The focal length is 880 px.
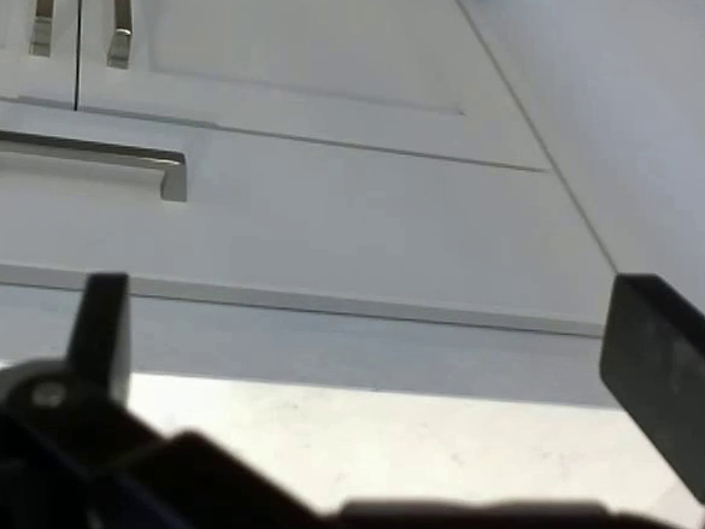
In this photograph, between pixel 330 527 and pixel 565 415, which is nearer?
pixel 330 527

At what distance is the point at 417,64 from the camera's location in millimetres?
831

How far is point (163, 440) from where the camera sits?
97 millimetres

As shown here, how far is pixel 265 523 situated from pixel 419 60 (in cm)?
78.2

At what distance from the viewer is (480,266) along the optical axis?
0.626 meters

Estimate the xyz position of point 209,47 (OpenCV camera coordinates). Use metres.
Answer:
(-0.120, -0.182, 0.726)

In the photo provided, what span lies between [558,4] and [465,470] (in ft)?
1.563

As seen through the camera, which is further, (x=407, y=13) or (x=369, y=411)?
(x=407, y=13)

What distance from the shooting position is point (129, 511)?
89 mm

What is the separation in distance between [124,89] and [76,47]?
60 mm

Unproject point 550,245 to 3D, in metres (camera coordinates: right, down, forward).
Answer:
(0.140, -0.015, 0.676)

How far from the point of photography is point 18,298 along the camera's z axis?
0.479 meters

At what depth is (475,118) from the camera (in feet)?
2.581

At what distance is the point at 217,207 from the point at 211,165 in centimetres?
4.5

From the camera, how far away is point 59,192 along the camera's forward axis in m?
0.528

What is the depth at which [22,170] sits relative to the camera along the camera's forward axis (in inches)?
20.89

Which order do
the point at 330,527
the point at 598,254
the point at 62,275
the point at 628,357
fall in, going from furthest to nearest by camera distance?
1. the point at 598,254
2. the point at 62,275
3. the point at 628,357
4. the point at 330,527

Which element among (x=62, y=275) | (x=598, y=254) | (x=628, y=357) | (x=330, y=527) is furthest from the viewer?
(x=598, y=254)

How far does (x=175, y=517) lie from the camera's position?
0.086 meters

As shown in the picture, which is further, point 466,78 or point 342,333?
point 466,78

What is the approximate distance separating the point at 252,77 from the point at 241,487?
652 mm

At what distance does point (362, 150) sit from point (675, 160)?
23.8 cm

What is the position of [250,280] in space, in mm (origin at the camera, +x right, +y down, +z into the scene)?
(-62, 10, 533)
